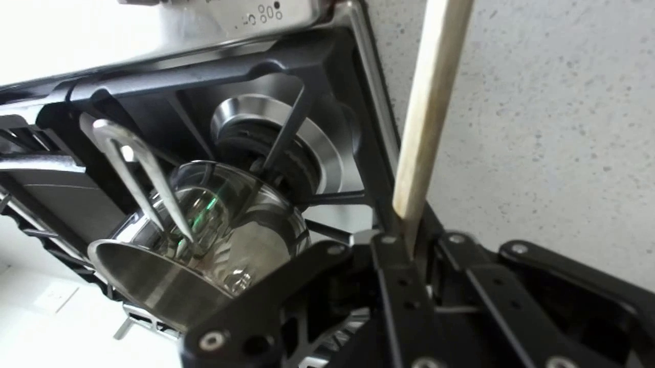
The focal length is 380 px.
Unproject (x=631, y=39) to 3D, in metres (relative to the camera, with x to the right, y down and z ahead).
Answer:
(0.159, -0.077, 0.197)

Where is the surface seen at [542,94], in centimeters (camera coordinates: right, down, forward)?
(13.3, -5.7, 23.5)

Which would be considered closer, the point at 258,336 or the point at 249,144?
the point at 258,336

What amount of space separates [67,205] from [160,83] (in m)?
0.275

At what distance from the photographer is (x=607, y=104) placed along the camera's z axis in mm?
225

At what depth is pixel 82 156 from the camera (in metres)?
0.367

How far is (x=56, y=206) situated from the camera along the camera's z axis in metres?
0.484

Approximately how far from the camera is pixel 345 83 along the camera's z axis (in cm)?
23.8

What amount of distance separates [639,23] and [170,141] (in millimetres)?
376

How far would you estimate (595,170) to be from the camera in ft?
0.843

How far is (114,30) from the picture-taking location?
0.959 feet

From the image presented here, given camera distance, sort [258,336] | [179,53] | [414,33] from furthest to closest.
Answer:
[179,53]
[414,33]
[258,336]

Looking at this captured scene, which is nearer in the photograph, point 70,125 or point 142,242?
point 142,242

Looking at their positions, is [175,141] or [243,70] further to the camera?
[175,141]

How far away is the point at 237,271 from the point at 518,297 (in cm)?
21.8

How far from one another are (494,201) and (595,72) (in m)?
0.123

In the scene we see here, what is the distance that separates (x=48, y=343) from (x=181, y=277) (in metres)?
0.881

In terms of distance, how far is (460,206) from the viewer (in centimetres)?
32.5

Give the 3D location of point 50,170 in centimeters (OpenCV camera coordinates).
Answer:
(-29.4, -1.6, 39.7)

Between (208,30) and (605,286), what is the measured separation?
258mm

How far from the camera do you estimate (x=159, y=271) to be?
327mm

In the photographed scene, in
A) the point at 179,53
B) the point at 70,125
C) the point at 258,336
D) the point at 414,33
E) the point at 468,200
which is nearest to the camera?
the point at 258,336

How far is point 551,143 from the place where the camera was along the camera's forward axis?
0.838ft
